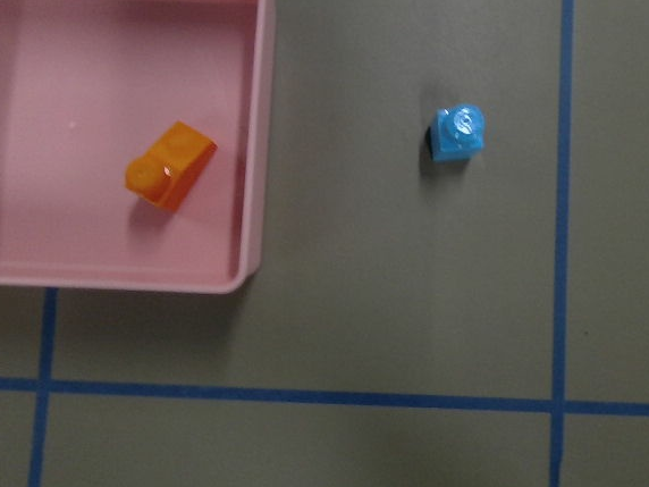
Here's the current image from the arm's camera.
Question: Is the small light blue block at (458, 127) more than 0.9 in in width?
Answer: Yes.

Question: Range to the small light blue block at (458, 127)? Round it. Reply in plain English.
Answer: The distance from the camera to the small light blue block at (458, 127) is 15 in.

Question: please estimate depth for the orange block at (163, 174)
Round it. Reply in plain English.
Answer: The orange block at (163, 174) appears at a camera distance of 14 in.

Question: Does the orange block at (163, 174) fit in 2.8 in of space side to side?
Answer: Yes.

